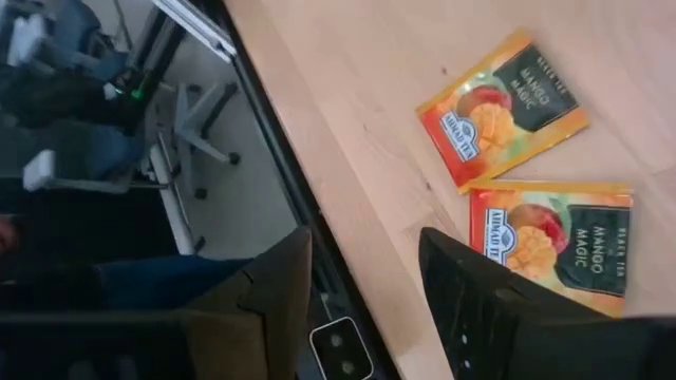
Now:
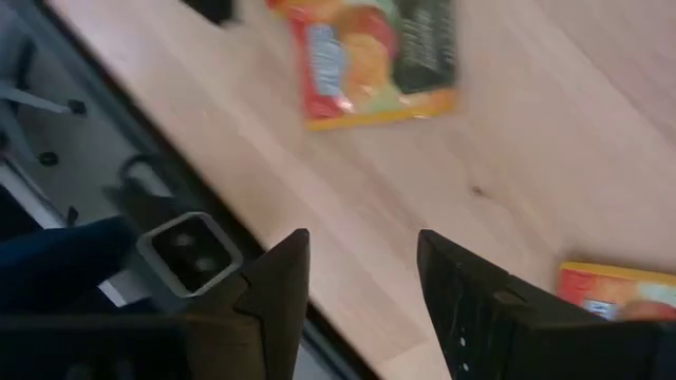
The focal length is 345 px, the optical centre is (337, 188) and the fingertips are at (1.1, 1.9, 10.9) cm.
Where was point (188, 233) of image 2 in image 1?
[339, 335]
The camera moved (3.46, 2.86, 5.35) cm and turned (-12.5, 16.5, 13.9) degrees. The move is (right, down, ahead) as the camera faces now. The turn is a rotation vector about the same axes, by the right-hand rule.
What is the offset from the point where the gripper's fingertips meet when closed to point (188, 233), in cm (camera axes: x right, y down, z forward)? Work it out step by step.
In image 1: (339, 335)
Lens distortion: small
With the camera's turn undone = (339, 335) rotated by (12.5, -16.5, -13.9) degrees = (267, 263)
Parallax in x = 267 - 188 = 79 px
Pixels from centre = 267 - 337 = -70 px
Depth = (focal length * move right - pixels from centre * move ahead) / parallax = (345 * 3.46 - (-70) * 5.35) / 79 = (1193.7 - (-374.5)) / 79 = 1568.2 / 79 = 19.9 cm
Right of the camera = (x - centre x) * depth / focal length = (188 - 337) * 19.9 / 345 = -8.6 cm
Down from the camera = (y - centre y) * depth / focal length = (233 - 188) * 19.9 / 345 = 2.6 cm
From the fingertips = (right, down, depth) - fingertips = (-8.6, 2.6, 19.9) - (1.1, 1.9, 10.9) = (-9.7, 0.7, 9.0) cm
Between the fingers? no
